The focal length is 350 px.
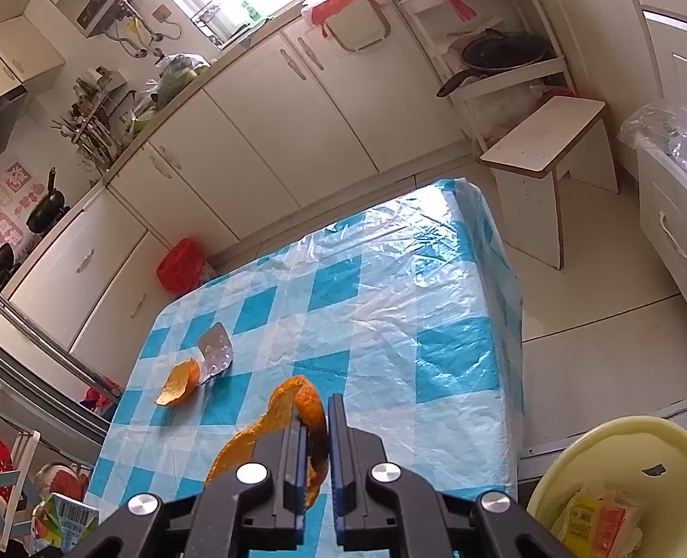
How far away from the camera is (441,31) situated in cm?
82.5

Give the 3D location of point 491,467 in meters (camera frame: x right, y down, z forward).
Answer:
(0.078, 0.094, 0.149)

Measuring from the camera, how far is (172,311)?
20.60 inches

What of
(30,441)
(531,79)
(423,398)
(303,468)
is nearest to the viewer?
(303,468)

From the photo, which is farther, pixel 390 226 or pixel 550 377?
pixel 550 377

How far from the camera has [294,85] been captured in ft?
3.56

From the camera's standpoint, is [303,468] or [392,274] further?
[392,274]

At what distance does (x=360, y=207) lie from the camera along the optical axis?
1.34 metres

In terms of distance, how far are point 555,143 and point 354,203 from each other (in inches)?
35.02

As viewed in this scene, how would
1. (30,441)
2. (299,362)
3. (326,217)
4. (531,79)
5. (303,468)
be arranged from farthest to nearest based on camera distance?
(326,217) → (531,79) → (30,441) → (299,362) → (303,468)

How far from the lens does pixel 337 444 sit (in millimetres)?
84

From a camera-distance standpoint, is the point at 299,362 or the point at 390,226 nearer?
the point at 299,362

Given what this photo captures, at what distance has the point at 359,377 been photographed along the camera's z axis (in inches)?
9.60

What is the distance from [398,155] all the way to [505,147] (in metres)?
0.62

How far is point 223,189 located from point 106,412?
1000 mm

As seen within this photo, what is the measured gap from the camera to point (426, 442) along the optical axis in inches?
7.13

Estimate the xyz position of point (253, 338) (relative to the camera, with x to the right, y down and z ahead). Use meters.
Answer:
(-0.094, 0.061, 0.353)

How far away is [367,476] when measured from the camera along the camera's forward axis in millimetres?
71

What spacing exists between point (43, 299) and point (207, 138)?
2.997 ft

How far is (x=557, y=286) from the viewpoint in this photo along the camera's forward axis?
2.196 feet

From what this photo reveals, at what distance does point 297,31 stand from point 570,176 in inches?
37.62

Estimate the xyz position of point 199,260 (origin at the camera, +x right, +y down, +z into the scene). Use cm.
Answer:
(-66.8, -9.9, 154.1)
